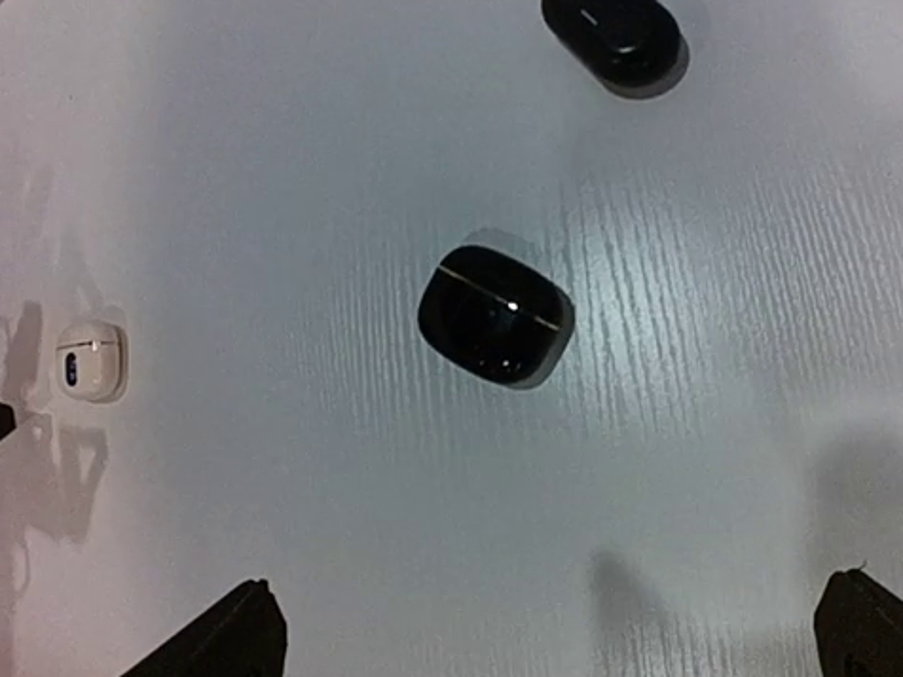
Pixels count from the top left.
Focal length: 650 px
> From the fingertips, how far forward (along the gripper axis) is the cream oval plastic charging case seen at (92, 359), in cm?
19.6 centimeters.
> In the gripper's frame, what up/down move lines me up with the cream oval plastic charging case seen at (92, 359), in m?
Down: 0.074 meters.
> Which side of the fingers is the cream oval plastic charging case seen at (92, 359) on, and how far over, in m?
Left: 0.253 meters.
